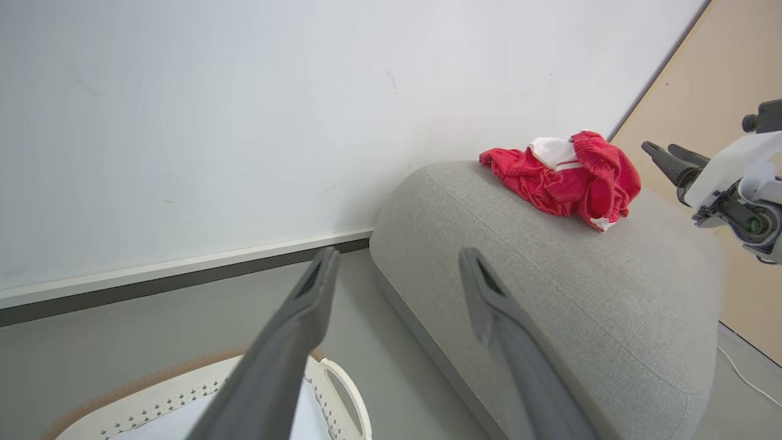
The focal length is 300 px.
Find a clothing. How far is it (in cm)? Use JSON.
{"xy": [562, 179], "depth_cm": 45.7}
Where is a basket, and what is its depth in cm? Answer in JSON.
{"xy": [183, 390], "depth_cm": 33.7}
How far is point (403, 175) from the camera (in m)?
0.733
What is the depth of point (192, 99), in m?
0.384
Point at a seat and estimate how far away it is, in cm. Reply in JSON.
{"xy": [580, 274], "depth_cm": 40.3}
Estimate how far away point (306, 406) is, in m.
0.397
